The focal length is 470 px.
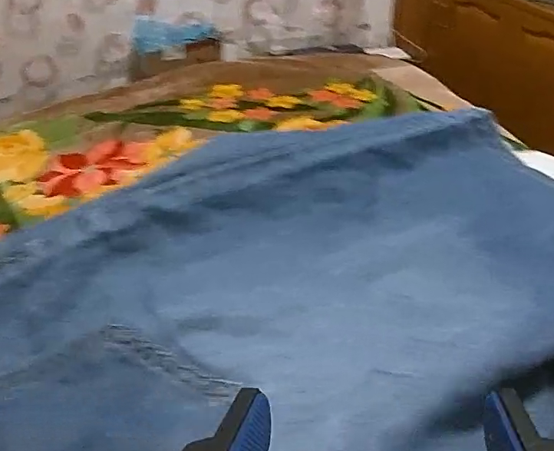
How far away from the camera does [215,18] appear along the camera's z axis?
183.4cm

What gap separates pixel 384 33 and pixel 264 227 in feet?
6.807

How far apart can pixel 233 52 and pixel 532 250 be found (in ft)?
6.159

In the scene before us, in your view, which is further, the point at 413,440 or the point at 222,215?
the point at 222,215

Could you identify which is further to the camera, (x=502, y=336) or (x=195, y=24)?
(x=195, y=24)

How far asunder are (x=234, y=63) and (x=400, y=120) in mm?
1048

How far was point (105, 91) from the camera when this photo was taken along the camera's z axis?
1194 mm

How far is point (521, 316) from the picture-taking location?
0.197 meters

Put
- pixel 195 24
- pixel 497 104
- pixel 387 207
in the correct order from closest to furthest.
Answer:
pixel 387 207
pixel 497 104
pixel 195 24

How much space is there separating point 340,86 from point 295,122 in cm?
23.6

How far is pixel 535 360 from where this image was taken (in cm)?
17.6

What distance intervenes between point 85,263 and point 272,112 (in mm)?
892

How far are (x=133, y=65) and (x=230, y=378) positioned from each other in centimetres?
178.3

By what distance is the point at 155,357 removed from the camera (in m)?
0.194

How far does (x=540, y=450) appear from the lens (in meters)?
0.073

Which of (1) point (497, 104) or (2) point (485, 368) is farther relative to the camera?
(1) point (497, 104)

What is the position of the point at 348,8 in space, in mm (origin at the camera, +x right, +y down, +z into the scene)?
(270, -953, 1914)

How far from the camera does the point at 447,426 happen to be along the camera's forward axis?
15.6 cm

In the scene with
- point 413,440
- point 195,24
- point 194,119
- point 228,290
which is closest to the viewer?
point 413,440

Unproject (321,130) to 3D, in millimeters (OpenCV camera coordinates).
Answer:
(28, -63, 310)

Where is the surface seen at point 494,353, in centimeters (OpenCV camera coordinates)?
(8.8, 5.2, 17.4)

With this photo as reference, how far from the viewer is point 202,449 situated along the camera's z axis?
87 mm

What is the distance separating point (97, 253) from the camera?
0.237 m
